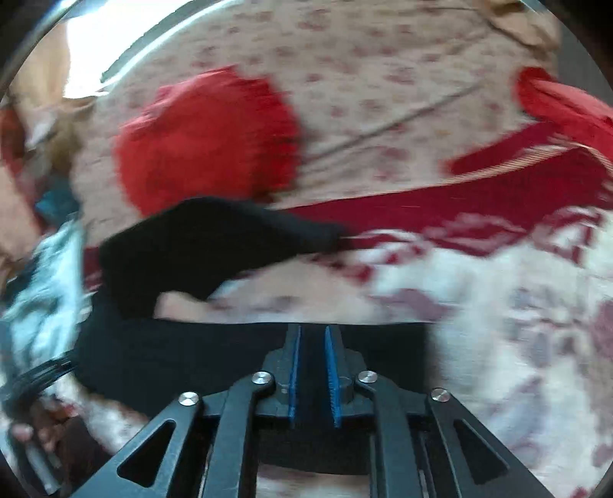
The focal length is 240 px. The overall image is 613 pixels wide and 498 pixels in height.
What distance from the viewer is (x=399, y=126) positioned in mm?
350

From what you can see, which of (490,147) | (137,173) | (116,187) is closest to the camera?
(490,147)

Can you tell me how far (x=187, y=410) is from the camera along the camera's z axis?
55 millimetres

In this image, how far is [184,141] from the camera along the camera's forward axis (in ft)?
1.038

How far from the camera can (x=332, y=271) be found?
0.235m

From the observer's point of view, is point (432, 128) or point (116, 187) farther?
point (116, 187)

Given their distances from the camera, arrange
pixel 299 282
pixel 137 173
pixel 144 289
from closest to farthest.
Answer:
1. pixel 299 282
2. pixel 144 289
3. pixel 137 173

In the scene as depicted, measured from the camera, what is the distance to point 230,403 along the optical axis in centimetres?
6.1

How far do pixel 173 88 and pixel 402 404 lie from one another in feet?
1.694

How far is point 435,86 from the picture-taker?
30.3 cm

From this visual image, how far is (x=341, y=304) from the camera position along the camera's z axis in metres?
0.208

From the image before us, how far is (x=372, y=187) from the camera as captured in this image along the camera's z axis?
0.409 m

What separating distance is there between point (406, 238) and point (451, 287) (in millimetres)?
75

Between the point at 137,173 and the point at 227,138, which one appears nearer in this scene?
the point at 227,138

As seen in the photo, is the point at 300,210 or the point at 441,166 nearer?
the point at 300,210

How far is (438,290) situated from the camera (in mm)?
186

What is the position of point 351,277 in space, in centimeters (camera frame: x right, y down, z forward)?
(4.2, 0.7, 22.5)

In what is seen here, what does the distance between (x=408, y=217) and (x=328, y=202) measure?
0.386 feet

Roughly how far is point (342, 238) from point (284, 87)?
1.198 feet

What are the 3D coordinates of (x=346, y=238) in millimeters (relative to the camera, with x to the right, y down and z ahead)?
(42, -35, 262)

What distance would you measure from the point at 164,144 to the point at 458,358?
503 millimetres

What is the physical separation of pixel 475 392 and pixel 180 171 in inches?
19.60

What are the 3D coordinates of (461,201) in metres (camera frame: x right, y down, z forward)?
(0.197, -0.088, 0.247)
